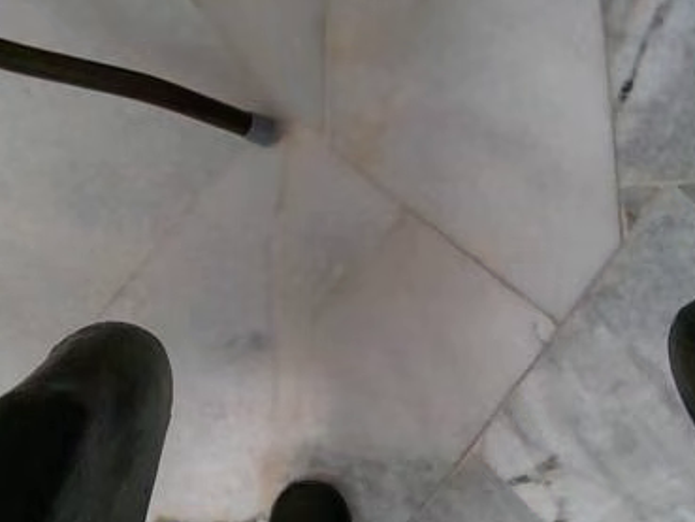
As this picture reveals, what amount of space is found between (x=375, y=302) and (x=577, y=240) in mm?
181

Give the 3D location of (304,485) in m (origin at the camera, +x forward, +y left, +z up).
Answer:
(0.619, 0.036, -0.186)

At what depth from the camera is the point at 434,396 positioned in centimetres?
63.2

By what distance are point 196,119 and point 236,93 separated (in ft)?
0.137

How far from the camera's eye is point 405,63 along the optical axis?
2.232 feet

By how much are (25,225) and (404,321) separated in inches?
13.18

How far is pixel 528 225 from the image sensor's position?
65.8 centimetres

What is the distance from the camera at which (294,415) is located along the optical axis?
628 millimetres

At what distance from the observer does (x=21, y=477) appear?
62 millimetres

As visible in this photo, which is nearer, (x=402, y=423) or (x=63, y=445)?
(x=63, y=445)

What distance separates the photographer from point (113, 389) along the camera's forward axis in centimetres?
7.9

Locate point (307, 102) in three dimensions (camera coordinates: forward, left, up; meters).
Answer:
(0.672, 0.035, 0.137)

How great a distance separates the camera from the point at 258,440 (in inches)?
24.60

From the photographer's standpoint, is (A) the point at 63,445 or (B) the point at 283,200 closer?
(A) the point at 63,445

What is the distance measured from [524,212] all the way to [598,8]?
200 millimetres

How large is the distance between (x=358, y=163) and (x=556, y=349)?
231mm

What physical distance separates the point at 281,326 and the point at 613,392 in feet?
0.929

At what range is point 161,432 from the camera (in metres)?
0.099

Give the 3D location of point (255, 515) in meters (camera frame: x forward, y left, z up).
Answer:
(0.616, 0.076, -0.210)

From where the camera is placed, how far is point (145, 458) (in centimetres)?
9.1
